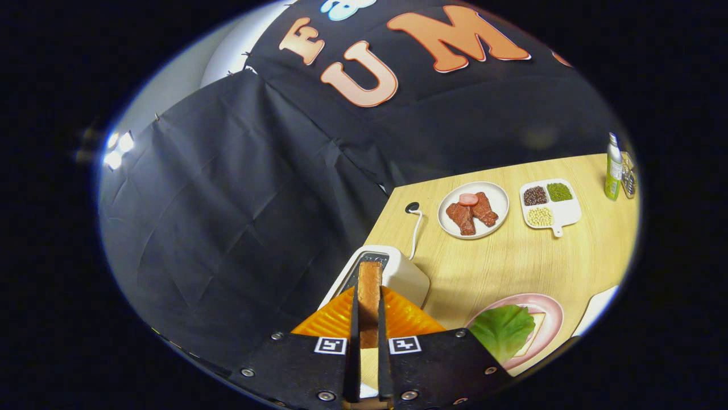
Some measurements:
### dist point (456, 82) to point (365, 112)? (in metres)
0.437 m

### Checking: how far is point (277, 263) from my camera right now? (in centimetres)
Looks like 76.2 cm.

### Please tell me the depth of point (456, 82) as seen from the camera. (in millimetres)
I'd say 391 mm.

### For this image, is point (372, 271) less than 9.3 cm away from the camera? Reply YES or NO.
NO

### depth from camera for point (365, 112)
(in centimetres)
Depth: 71.5 cm.

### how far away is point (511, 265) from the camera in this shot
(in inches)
11.2 in from the camera.

